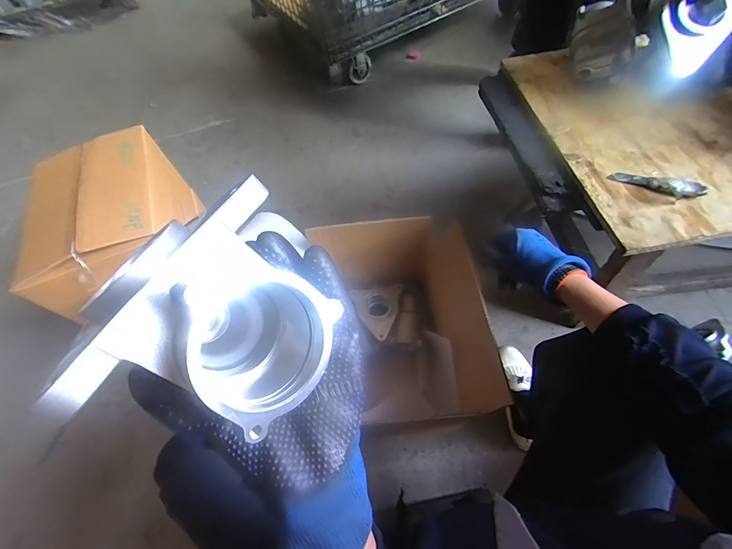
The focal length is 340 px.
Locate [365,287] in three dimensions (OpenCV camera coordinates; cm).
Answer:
(-0.1, 3.1, 82.5)

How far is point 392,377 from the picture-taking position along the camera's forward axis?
813 mm

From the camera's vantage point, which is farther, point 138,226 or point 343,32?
point 343,32

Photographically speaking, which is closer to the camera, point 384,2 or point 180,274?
point 180,274

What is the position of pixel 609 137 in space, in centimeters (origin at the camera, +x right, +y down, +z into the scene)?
(41.2, -23.1, 57.8)

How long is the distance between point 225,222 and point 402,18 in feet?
5.19

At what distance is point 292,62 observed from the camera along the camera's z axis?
1.62m

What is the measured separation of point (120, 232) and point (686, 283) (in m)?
1.29

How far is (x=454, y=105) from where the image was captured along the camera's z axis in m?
1.39

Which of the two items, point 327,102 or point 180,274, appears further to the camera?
point 327,102

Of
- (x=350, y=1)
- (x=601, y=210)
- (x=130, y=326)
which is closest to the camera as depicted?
(x=130, y=326)

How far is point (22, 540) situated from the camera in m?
0.76

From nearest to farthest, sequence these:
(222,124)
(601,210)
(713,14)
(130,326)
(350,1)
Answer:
(130,326), (601,210), (713,14), (350,1), (222,124)

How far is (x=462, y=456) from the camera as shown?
0.77 metres

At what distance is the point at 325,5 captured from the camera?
120.3cm

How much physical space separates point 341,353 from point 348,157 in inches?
48.32

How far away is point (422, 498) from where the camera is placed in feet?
2.47

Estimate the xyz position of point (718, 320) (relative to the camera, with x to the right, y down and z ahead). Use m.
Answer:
(0.834, 0.110, 0.810)

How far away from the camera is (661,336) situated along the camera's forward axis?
1.149 ft

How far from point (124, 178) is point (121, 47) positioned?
1713 mm

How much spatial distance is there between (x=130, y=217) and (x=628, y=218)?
833 millimetres

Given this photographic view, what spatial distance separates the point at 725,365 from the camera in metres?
0.33

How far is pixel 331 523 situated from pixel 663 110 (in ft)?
2.57
